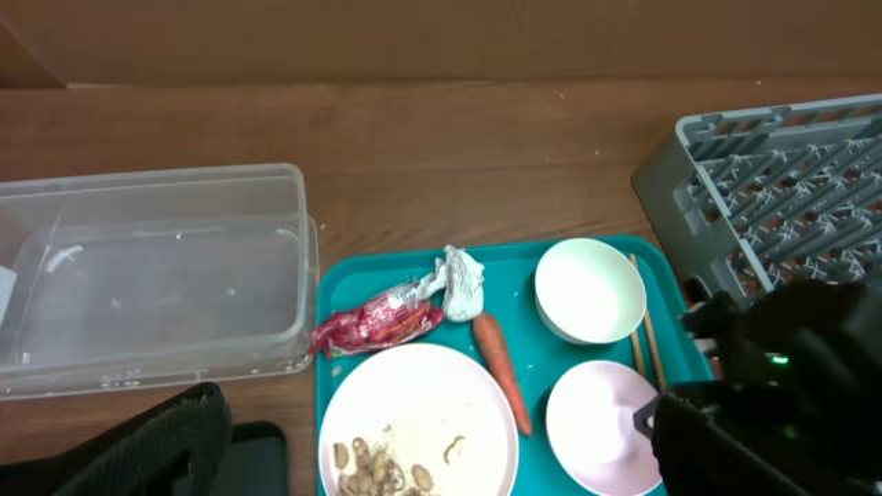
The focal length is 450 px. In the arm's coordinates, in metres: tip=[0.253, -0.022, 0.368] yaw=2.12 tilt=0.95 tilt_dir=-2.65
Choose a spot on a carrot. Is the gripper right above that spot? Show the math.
Carrot: at (485, 325)
Where the gripper would land: (406, 470)
Gap right in the image: about 0.076 m
Gap up in the image: about 0.138 m
Image right, in the arm's axes = (cos(yaw), sin(yaw)) = (cos(2.12), sin(2.12)) = (-0.522, 0.853)
Image up, in the arm's axes = (-sin(yaw), cos(yaw)) = (-0.853, -0.522)
Move = gap right * image right + gap up * image up = 0.076 * (-0.522, 0.853) + 0.138 * (-0.853, -0.522) = (-0.157, -0.007) m
New position = tip + move = (0.253, -0.022) + (-0.157, -0.007) = (0.096, -0.029) m
Distance to move = sqrt((-0.157)^2 + (-0.007)^2) = 0.157 m
Lined up (within 0.02 m)? 0.157 >= 0.02, so no
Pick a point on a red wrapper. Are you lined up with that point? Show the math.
Red wrapper: at (393, 318)
Where the gripper would land: (406, 470)
Gap right in the image: about -0.019 m
Gap up in the image: about 0.144 m
Image right, in the arm's axes = (cos(yaw), sin(yaw)) = (cos(2.12), sin(2.12)) = (-0.522, 0.853)
Image up, in the arm's axes = (-sin(yaw), cos(yaw)) = (-0.853, -0.522)
Move = gap right * image right + gap up * image up = -0.019 * (-0.522, 0.853) + 0.144 * (-0.853, -0.522) = (-0.113, -0.091) m
New position = tip + move = (0.253, -0.022) + (-0.113, -0.091) = (0.140, -0.113) m
Distance to move = sqrt((-0.113)^2 + (-0.091)^2) = 0.145 m
Lined up (within 0.02 m)? 0.145 >= 0.02, so no
